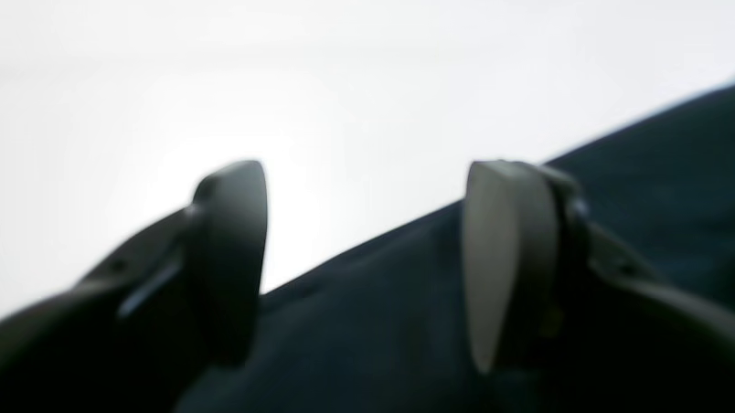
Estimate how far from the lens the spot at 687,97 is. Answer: 24.2 cm
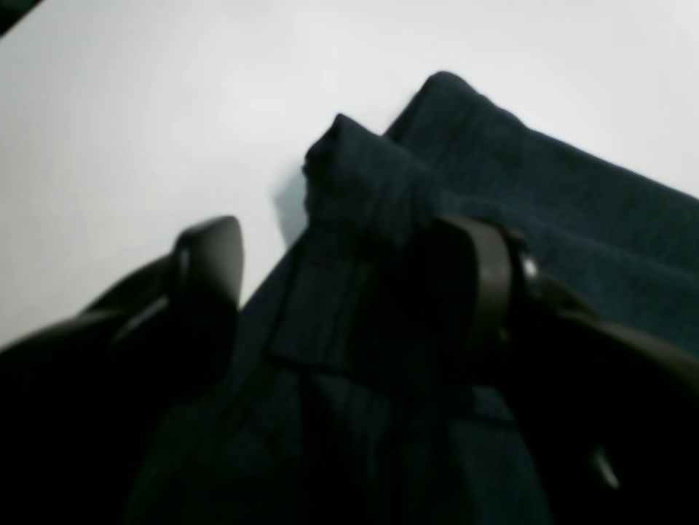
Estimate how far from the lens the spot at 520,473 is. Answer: 10.3 cm
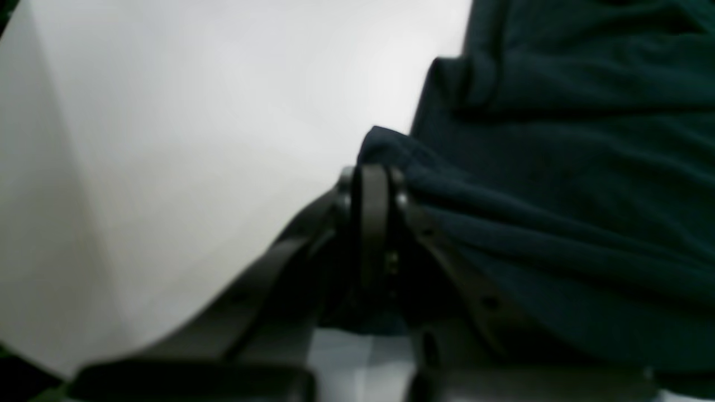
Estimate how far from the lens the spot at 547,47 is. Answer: 18.4 cm
